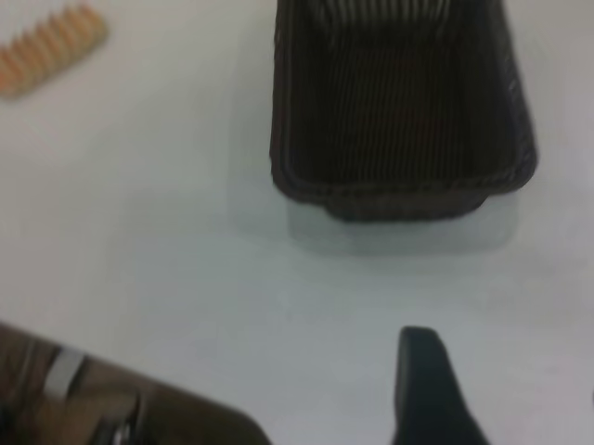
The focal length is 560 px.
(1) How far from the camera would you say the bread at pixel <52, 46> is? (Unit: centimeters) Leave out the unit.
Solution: 64.0
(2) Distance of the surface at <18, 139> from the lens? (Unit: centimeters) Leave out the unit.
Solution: 60.0
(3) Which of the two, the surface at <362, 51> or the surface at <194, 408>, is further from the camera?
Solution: surface at <362, 51>
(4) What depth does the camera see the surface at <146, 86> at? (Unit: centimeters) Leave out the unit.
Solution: 61.5
